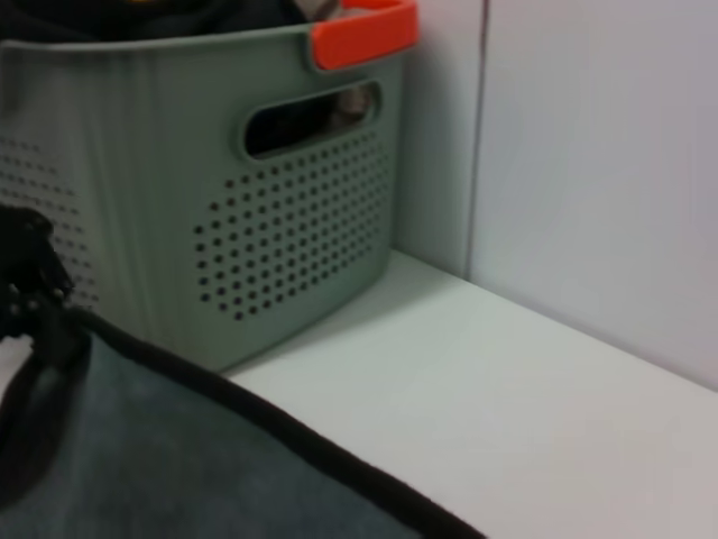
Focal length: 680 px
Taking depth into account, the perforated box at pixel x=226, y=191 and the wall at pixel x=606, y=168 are twenty-six centimetres apart.
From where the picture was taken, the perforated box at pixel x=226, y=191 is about forty-three centimetres away.
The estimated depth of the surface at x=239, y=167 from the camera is forty-three centimetres.
